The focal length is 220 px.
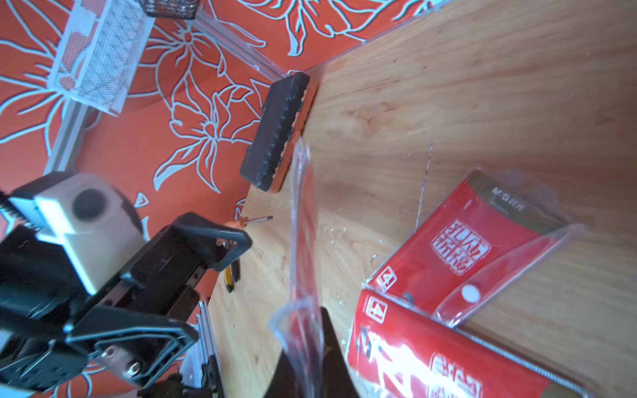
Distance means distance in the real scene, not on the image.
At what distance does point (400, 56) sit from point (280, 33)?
13.60 inches

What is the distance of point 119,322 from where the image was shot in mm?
136

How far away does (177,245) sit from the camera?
0.202m

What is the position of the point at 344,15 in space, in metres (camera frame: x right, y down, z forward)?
(0.063, -0.319, 0.428)

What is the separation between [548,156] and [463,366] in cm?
16.8

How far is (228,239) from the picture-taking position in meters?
0.200

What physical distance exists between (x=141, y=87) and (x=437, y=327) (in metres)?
0.754

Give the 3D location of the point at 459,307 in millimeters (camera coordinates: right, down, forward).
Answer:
(126, 91, 191)

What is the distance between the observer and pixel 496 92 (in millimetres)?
223

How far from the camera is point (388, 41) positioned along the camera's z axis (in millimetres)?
377

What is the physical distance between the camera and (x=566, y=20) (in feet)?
0.639

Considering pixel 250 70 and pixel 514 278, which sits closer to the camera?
pixel 514 278

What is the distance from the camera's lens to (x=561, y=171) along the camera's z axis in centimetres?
17.0

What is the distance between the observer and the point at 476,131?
8.94 inches

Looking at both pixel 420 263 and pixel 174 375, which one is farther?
pixel 174 375

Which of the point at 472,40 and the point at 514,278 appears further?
the point at 472,40

